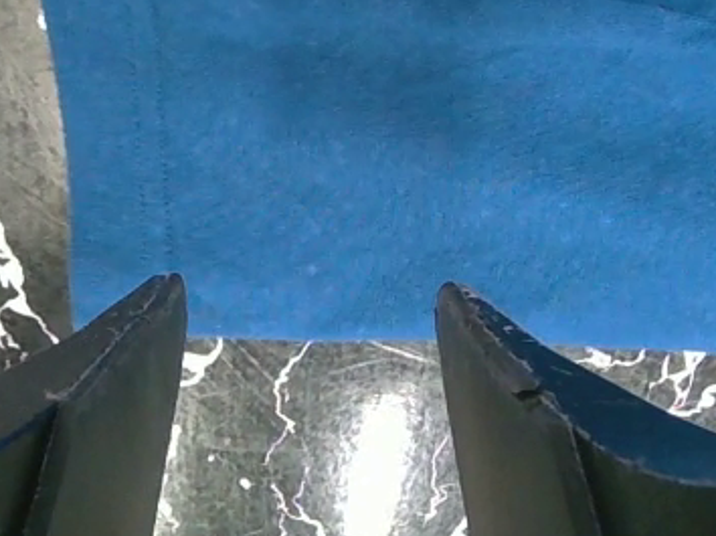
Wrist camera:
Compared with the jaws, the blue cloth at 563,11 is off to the right.
